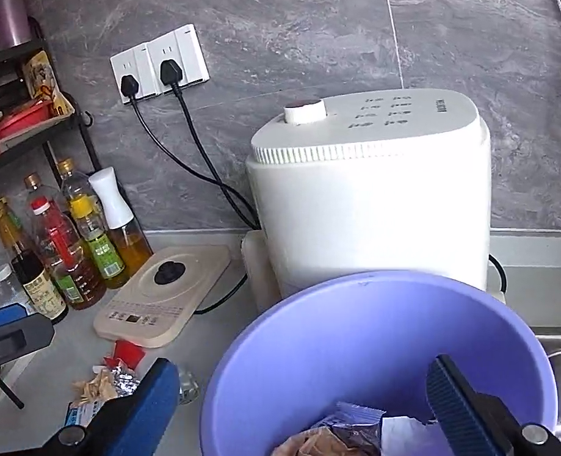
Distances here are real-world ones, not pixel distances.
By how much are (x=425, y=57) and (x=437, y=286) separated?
0.966 feet

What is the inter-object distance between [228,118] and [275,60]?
0.115m

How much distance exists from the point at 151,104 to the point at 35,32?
311mm

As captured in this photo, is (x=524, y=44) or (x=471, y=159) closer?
(x=471, y=159)

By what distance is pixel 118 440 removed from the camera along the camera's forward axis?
72 mm

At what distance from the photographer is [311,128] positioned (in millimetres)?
296

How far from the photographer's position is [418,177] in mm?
236

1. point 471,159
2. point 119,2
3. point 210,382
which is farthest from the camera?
point 119,2

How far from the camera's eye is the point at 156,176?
2.106 feet

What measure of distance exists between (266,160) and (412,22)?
0.268 m

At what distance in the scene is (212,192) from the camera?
615 mm

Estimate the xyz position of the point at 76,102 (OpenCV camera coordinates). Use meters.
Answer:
(-0.385, -0.242, 0.604)

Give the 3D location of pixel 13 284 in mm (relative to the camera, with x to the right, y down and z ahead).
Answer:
(-519, 97, 585)

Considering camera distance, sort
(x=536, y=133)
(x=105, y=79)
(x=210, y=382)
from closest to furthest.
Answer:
(x=210, y=382)
(x=536, y=133)
(x=105, y=79)

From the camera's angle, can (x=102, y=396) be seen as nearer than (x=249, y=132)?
Yes

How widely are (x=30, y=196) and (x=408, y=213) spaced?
2.283ft

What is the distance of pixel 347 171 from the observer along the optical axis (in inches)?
9.71

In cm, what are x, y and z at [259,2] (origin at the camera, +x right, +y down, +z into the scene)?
(-3.1, -29.2, 42.2)

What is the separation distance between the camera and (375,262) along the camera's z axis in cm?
27.1

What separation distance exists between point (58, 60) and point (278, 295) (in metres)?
0.603

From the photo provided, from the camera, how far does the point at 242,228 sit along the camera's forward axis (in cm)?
63.2

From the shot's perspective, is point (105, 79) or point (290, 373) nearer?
point (290, 373)

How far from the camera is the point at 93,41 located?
53.5cm
